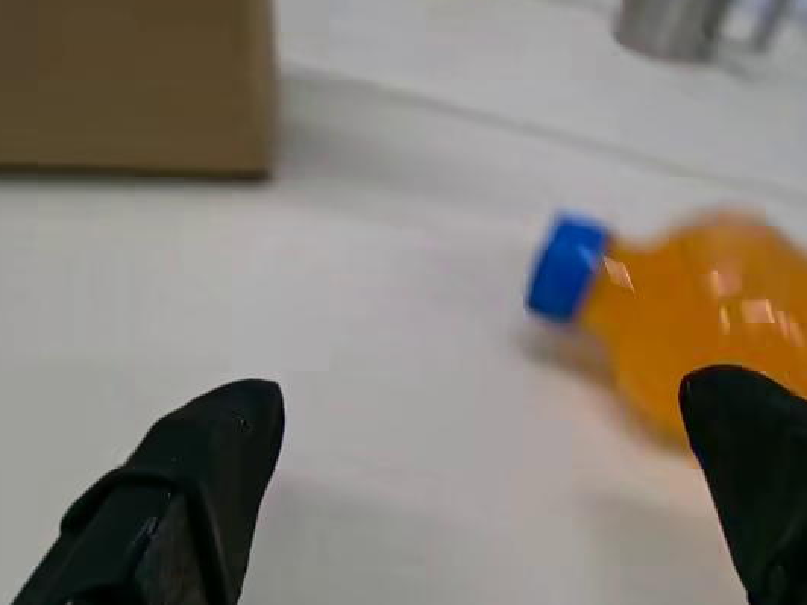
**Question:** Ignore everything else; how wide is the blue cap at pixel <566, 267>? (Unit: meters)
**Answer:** Approximately 0.015 meters.

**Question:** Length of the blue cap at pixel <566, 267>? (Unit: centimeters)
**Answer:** Approximately 2.9 centimeters.

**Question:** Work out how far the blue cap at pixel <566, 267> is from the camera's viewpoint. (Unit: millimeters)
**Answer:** Approximately 156 millimeters.

